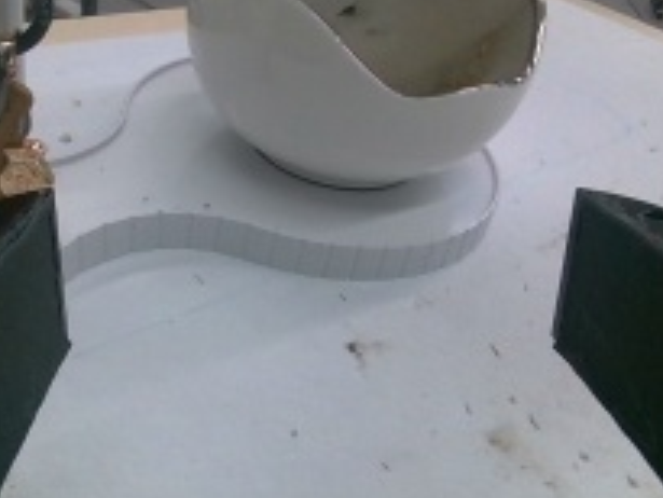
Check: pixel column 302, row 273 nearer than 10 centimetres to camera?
Nope
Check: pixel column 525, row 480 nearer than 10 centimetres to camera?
Nope
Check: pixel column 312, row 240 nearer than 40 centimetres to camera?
Yep
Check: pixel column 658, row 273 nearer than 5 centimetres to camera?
Nope
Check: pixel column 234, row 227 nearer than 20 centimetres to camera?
Nope
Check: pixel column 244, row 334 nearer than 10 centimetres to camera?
Nope
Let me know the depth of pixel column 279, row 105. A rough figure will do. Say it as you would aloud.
Twenty-four centimetres
